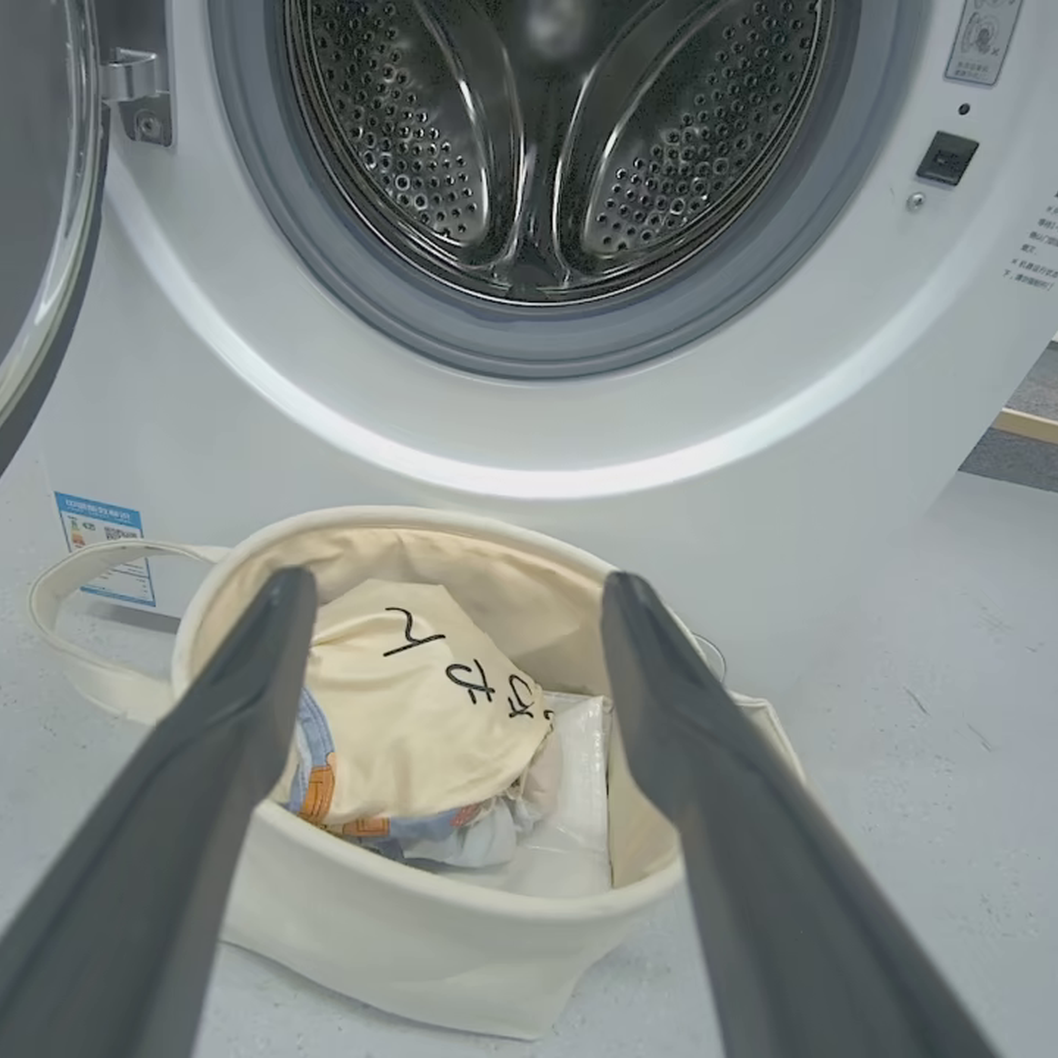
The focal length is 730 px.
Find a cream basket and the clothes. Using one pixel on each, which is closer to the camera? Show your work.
Cream basket: at (426, 927), depth ≈ 32.2 cm
Clothes: at (410, 707), depth ≈ 39.3 cm
Depths: 32.2 < 39.3
Closer: cream basket
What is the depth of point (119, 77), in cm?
33.9
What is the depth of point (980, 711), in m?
0.74
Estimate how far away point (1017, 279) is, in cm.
36.0
